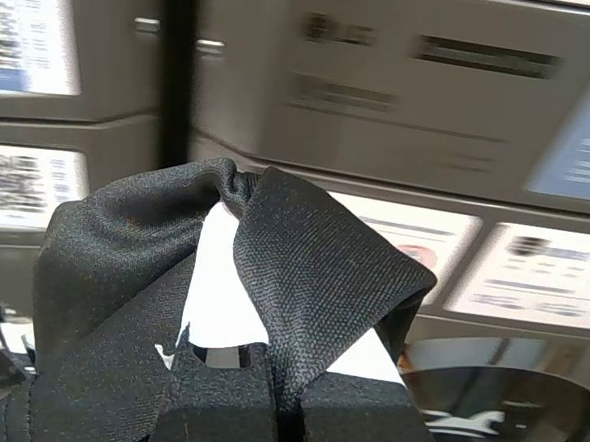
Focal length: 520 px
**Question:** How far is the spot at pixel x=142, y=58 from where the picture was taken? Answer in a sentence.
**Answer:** The spot at pixel x=142, y=58 is at a depth of 34.3 cm.

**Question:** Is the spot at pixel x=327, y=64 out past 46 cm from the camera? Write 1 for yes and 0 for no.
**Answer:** 0

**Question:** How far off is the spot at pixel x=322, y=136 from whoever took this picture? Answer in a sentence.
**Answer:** The camera is separated from the spot at pixel x=322, y=136 by 34.6 cm.

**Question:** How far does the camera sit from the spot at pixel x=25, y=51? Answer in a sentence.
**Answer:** The distance from the camera to the spot at pixel x=25, y=51 comes out to 31.2 cm.

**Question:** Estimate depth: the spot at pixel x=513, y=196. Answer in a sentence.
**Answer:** Seen from the camera, the spot at pixel x=513, y=196 lies at a depth of 37.5 cm.

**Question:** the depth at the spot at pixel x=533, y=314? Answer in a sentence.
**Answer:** From the viewpoint of this photo, the spot at pixel x=533, y=314 is 46.7 cm away.

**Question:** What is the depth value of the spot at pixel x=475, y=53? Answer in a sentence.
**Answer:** In this image, the depth of the spot at pixel x=475, y=53 is roughly 30.4 cm.

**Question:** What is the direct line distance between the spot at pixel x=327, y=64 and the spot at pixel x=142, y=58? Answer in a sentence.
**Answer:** The estimated distance from the spot at pixel x=142, y=58 to the spot at pixel x=327, y=64 is 12.6 cm.

